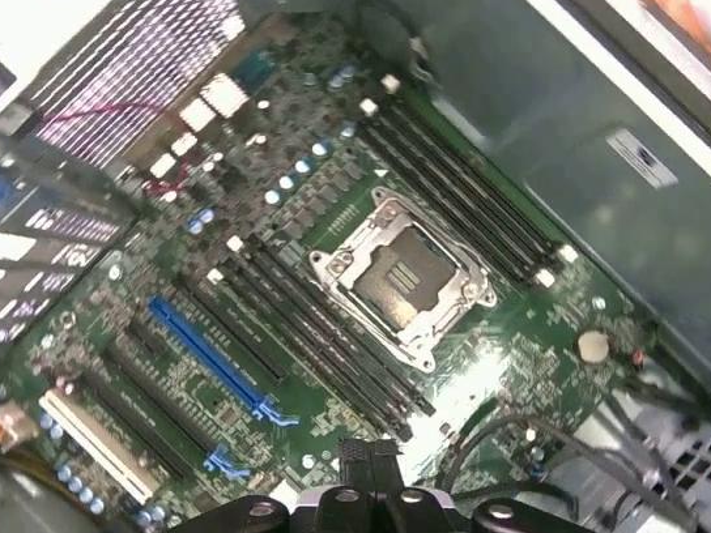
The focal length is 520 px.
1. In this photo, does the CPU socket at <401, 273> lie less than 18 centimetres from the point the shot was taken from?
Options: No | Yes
No
